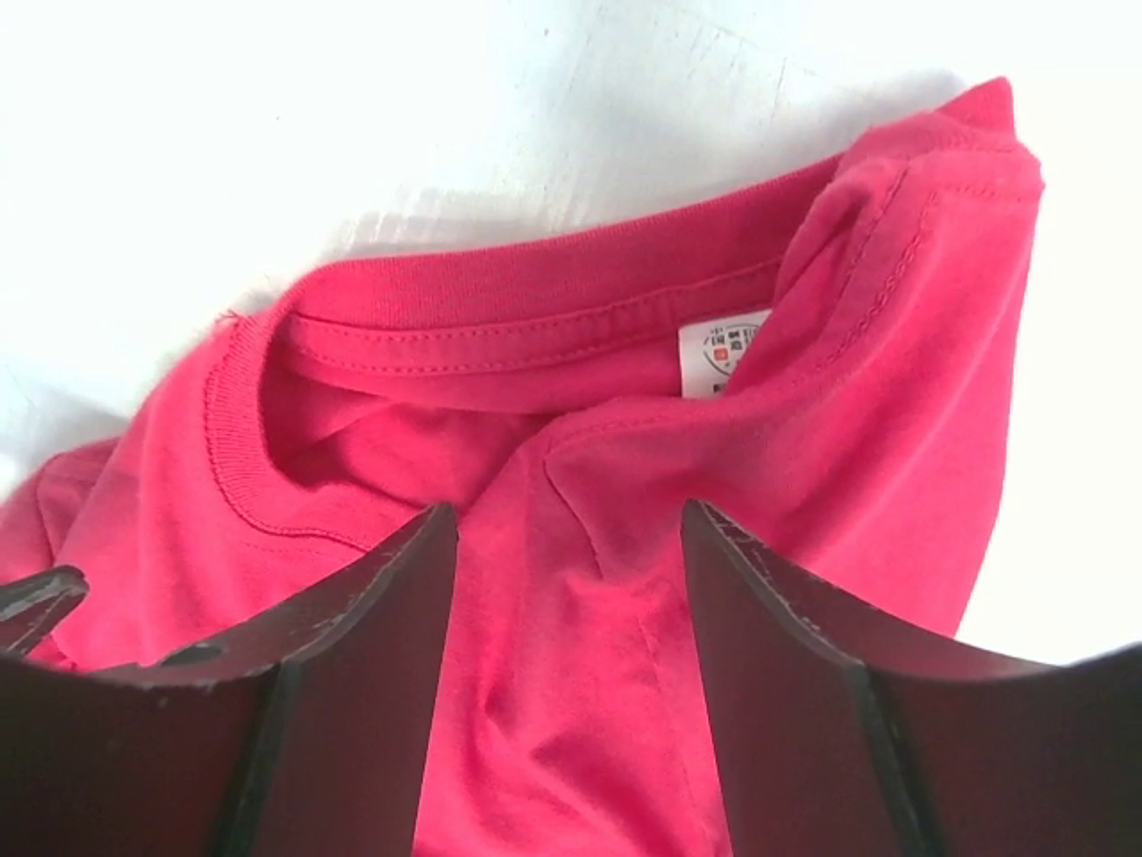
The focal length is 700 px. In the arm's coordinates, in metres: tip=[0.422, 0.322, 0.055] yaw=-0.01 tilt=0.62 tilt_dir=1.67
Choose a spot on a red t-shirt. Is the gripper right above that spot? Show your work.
Red t-shirt: at (496, 382)
Spot straight below the gripper: (571, 501)
Error right in the picture: about -0.019 m
Error up in the picture: about 0.025 m
Picture right, in the arm's axes = (cos(yaw), sin(yaw)) = (cos(-0.01), sin(-0.01)) = (1.000, -0.010)
Picture up, in the arm's axes = (-sin(yaw), cos(yaw)) = (0.010, 1.000)
Move = error right * picture right + error up * picture up = -0.019 * (1.000, -0.010) + 0.025 * (0.010, 1.000) = (-0.019, 0.025) m
New position = tip + move = (0.422, 0.322) + (-0.019, 0.025) = (0.403, 0.347) m
Length of the move = sqrt((-0.019)^2 + 0.025^2) = 0.031 m
Lined up (within 0.02 m)? 0.031 >= 0.02, so no
